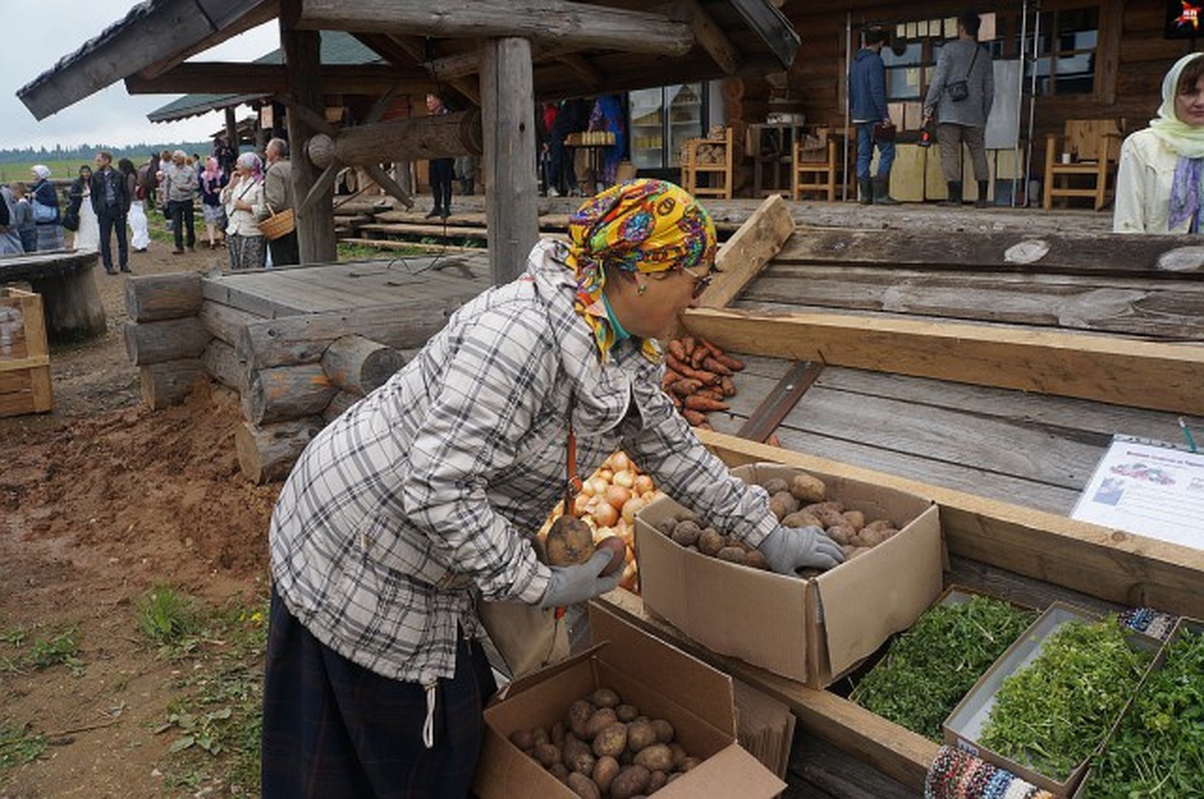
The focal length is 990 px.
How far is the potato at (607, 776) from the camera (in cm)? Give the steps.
Edge pixels: (616, 760), (599, 790)
True size ~ 8.2 cm
Size in the image = sqrt((616 - 599)**2 + (790 - 760)**2) = 34 px
Depth = focal length * true size / size in the image = 990 * 8.2 / 34 = 238.8 cm
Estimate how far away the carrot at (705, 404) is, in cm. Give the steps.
Edge pixels: (682, 400), (729, 407)
True size ~ 20.9 cm
Size in the image = sqrt((729 - 682)**2 + (407 - 400)**2) = 48 px
Depth = focal length * true size / size in the image = 990 * 20.9 / 48 = 431.1 cm
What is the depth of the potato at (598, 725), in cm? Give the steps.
Edge pixels: (579, 735), (613, 710)
True size ~ 10.6 cm
Size in the image = sqrt((613 - 579)**2 + (735 - 710)**2) = 42 px
Depth = focal length * true size / size in the image = 990 * 10.6 / 42 = 249.9 cm
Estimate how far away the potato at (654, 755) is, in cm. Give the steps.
Edge pixels: (634, 757), (673, 757)
True size ~ 9.4 cm
Size in the image = 673 - 634 = 39 px
Depth = focal length * true size / size in the image = 990 * 9.4 / 39 = 238.6 cm
